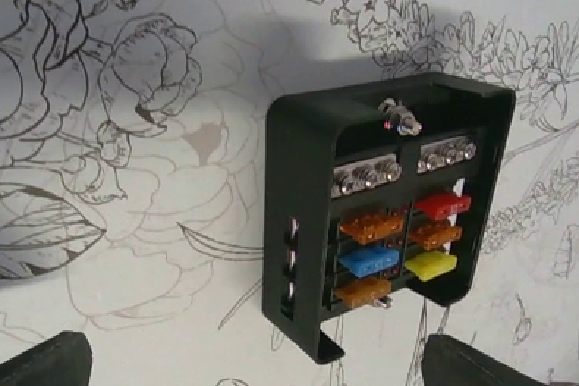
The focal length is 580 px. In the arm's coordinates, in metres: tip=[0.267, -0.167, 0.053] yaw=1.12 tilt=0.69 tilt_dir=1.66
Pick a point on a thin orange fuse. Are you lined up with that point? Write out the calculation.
Thin orange fuse: pixel (370, 228)
Spot straight below the gripper: (153, 266)
Gap right in the picture ~ 0.063 m
Gap up in the picture ~ 0.008 m
Picture right, in the arm's axes = (cos(yaw), sin(yaw)) = (cos(1.12), sin(1.12)) = (0.436, 0.900)
Picture up, in the arm's axes = (-sin(yaw), cos(yaw)) = (-0.900, 0.436)
Move = gap right * picture right + gap up * picture up = 0.063 * (0.436, 0.900) + 0.008 * (-0.900, 0.436) = (0.020, 0.060) m
Target = tip + move = (0.267, -0.167) + (0.020, 0.060) = (0.287, -0.107) m
Length of the move = sqrt(0.020**2 + 0.060**2) = 0.063 m
Lined up (within 0.02 m)? 0.063 >= 0.02, so no
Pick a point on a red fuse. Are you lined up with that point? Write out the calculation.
Red fuse: pixel (441, 206)
Spot straight below the gripper: (153, 266)
Gap right in the picture ~ 0.098 m
Gap up in the picture ~ 0.007 m
Picture right, in the arm's axes = (cos(yaw), sin(yaw)) = (cos(1.12), sin(1.12)) = (0.436, 0.900)
Picture up, in the arm's axes = (-sin(yaw), cos(yaw)) = (-0.900, 0.436)
Move = gap right * picture right + gap up * picture up = 0.098 * (0.436, 0.900) + 0.007 * (-0.900, 0.436) = (0.036, 0.091) m
Target = tip + move = (0.267, -0.167) + (0.036, 0.091) = (0.303, -0.076) m
Length of the move = sqrt(0.036**2 + 0.091**2) = 0.098 m
Lined up (within 0.02 m)? 0.098 >= 0.02, so no
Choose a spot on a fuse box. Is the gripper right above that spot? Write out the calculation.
Fuse box: pixel (383, 169)
Spot straight below the gripper: (153, 266)
Gap right in the picture ~ 0.073 m
Gap up in the picture ~ 0.024 m
Picture right, in the arm's axes = (cos(yaw), sin(yaw)) = (cos(1.12), sin(1.12)) = (0.436, 0.900)
Picture up, in the arm's axes = (-sin(yaw), cos(yaw)) = (-0.900, 0.436)
Move = gap right * picture right + gap up * picture up = 0.073 * (0.436, 0.900) + 0.024 * (-0.900, 0.436) = (0.010, 0.076) m
Target = tip + move = (0.267, -0.167) + (0.010, 0.076) = (0.277, -0.091) m
Length of the move = sqrt(0.010**2 + 0.076**2) = 0.077 m
Lined up (within 0.02 m)? 0.077 >= 0.02, so no
